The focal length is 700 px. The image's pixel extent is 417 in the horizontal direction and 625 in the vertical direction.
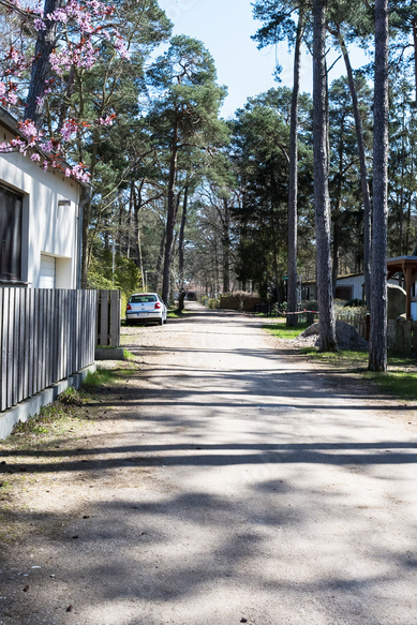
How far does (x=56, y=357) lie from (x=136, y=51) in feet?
66.2

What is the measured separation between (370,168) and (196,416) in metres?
43.4

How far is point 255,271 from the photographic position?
51.8 metres

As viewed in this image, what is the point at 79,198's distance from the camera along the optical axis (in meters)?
15.7

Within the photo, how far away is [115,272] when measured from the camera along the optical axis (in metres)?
40.0

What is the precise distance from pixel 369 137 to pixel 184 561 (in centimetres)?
4507

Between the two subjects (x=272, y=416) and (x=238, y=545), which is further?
(x=272, y=416)

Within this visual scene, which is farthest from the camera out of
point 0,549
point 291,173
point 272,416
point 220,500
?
point 291,173

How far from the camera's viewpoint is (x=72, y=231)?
49.2 ft

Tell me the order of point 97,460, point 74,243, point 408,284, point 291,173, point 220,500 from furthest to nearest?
point 291,173 → point 408,284 → point 74,243 → point 97,460 → point 220,500

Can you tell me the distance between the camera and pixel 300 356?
1853 centimetres

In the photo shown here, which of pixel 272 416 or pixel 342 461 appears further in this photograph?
pixel 272 416

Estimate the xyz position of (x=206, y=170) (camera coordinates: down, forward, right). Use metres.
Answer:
(-7.98, 38.87, -0.12)

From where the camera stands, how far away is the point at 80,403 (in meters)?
9.49

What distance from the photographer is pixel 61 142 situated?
20.7 feet

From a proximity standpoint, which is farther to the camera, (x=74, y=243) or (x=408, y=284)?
(x=408, y=284)

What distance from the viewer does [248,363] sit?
16.0 metres

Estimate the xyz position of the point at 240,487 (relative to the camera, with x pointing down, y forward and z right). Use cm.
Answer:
(141, 578, 26)

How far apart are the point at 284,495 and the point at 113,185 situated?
29.4m

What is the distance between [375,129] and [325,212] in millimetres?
5485

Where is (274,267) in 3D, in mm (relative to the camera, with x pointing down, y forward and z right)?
(-3362, 51567, 4905)

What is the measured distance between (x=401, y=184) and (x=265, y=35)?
2705cm

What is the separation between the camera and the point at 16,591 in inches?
146
